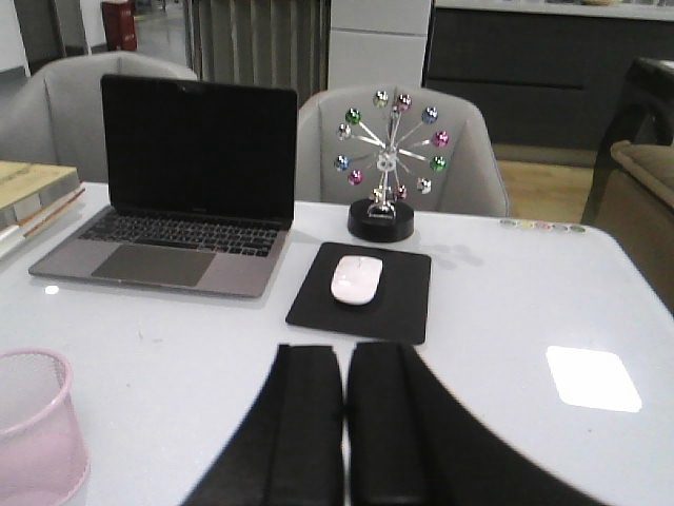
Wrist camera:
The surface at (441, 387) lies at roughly 4 in from the camera.
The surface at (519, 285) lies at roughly 28 in from the camera.
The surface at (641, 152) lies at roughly 59 in from the camera.
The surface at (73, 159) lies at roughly 47 in from the camera.
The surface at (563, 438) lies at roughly 19 in from the camera.
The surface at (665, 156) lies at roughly 56 in from the camera.
